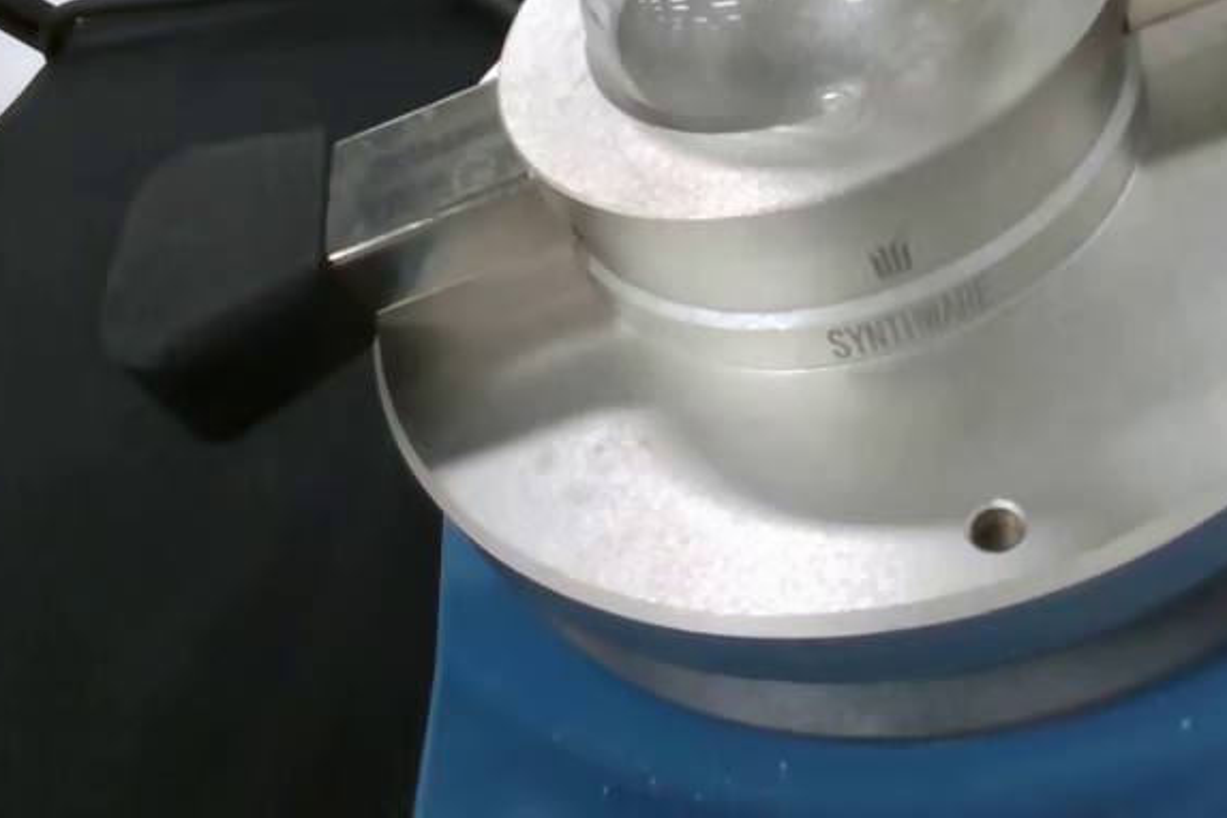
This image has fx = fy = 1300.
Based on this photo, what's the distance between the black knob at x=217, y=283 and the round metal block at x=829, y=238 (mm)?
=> 80
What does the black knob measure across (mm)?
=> 30
